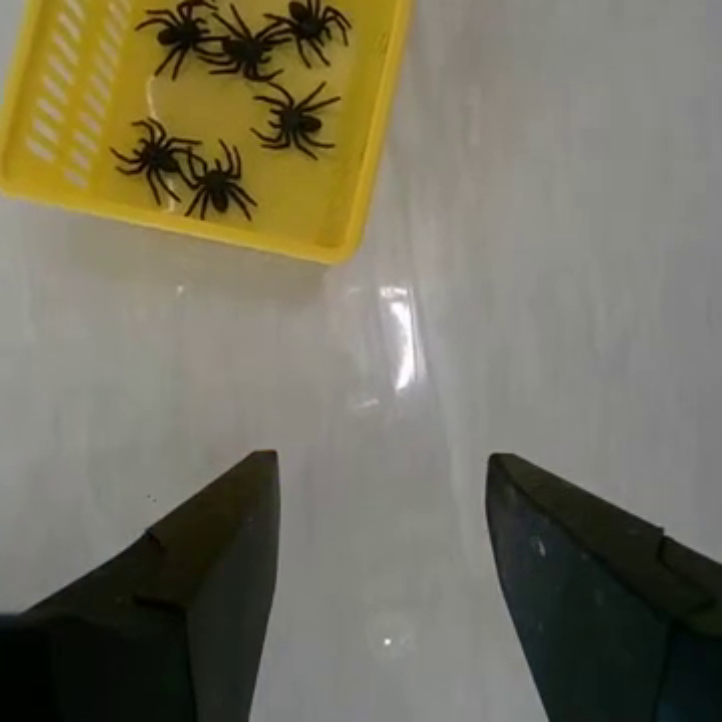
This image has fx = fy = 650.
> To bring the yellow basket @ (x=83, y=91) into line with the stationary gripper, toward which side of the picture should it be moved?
Right
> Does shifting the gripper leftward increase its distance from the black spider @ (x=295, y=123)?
No
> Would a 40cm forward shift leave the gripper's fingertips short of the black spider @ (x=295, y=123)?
No
